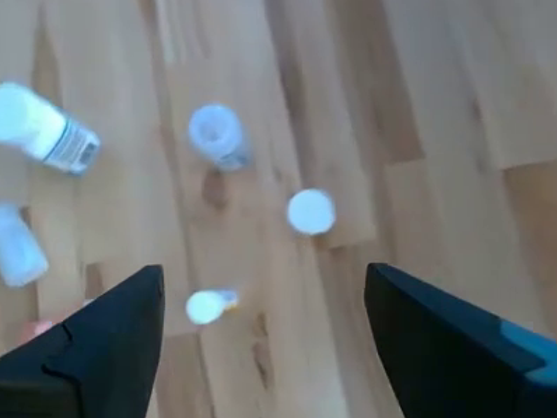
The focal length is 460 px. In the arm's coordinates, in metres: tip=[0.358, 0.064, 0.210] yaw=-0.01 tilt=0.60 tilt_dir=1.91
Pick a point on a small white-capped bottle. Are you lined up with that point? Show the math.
Small white-capped bottle: at (10, 241)
Where the gripper would land if lowered vertically: (317, 292)
Error right in the image ~ -0.222 m
Error up in the image ~ 0.038 m
Image right, in the arm's axes = (cos(yaw), sin(yaw)) = (cos(-0.01), sin(-0.01)) = (1.000, -0.010)
Image up, in the arm's axes = (-sin(yaw), cos(yaw)) = (0.010, 1.000)
Move = error right * image right + error up * image up = -0.222 * (1.000, -0.010) + 0.038 * (0.010, 1.000) = (-0.222, 0.040) m
New position = tip + move = (0.358, 0.064) + (-0.222, 0.040) = (0.136, 0.104) m
Length of the move = sqrt((-0.222)**2 + 0.040**2) = 0.226 m
Lined up (within 0.02 m)? 0.226 >= 0.02, so no
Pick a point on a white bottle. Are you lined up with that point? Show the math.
White bottle: at (25, 125)
Where the gripper would land if lowered vertically: (317, 292)
Error right in the image ~ -0.175 m
Error up in the image ~ 0.105 m
Image right, in the arm's axes = (cos(yaw), sin(yaw)) = (cos(-0.01), sin(-0.01)) = (1.000, -0.010)
Image up, in the arm's axes = (-sin(yaw), cos(yaw)) = (0.010, 1.000)
Move = error right * image right + error up * image up = -0.175 * (1.000, -0.010) + 0.105 * (0.010, 1.000) = (-0.174, 0.107) m
New position = tip + move = (0.358, 0.064) + (-0.174, 0.107) = (0.184, 0.171) m
Length of the move = sqrt((-0.174)**2 + 0.107**2) = 0.204 m
Lined up (within 0.02 m)? 0.204 >= 0.02, so no
